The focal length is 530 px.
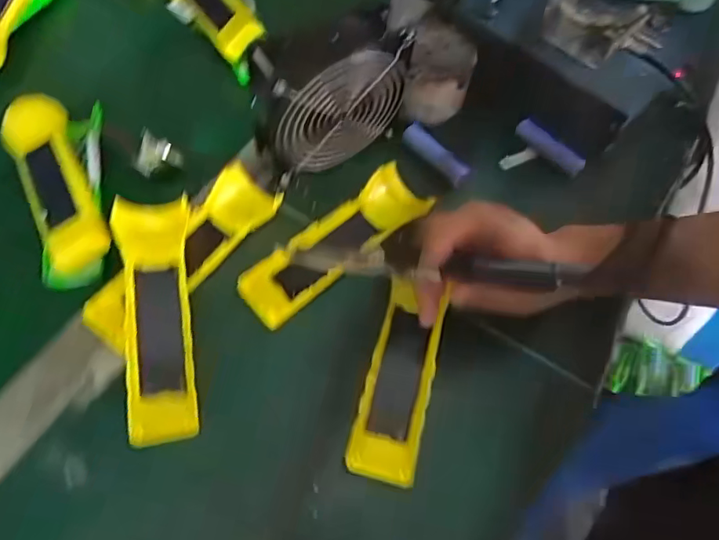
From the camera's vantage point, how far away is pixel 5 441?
0.334 meters

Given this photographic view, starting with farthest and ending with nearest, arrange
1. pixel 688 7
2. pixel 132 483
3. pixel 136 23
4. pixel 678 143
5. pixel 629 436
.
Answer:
pixel 136 23 → pixel 688 7 → pixel 678 143 → pixel 132 483 → pixel 629 436

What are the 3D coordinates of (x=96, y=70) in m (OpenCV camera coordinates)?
(-0.367, -0.278, 0.705)

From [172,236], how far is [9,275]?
6.17 inches

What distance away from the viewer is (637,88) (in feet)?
1.492

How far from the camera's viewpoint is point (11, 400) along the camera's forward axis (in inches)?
13.65

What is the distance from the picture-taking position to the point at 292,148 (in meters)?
0.403

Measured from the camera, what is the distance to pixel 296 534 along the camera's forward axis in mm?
460

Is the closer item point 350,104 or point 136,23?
point 350,104

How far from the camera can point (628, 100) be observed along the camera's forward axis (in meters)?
0.463

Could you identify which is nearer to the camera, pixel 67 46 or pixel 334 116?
pixel 334 116

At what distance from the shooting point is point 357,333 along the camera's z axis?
515mm

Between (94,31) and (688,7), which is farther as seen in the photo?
(94,31)

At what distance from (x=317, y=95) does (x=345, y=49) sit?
4.4 cm

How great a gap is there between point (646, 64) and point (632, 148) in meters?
0.082

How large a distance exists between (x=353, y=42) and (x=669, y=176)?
336 millimetres

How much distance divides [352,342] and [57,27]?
0.555m

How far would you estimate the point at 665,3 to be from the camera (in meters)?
0.582

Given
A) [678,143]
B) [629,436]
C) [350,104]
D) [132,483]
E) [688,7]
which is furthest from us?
[688,7]

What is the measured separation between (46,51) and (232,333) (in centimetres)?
49.2

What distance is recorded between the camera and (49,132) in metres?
0.408

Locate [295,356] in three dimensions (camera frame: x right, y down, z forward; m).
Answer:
(-0.063, 0.083, 0.508)

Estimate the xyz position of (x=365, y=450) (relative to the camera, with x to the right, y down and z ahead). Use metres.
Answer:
(0.003, 0.113, 0.339)
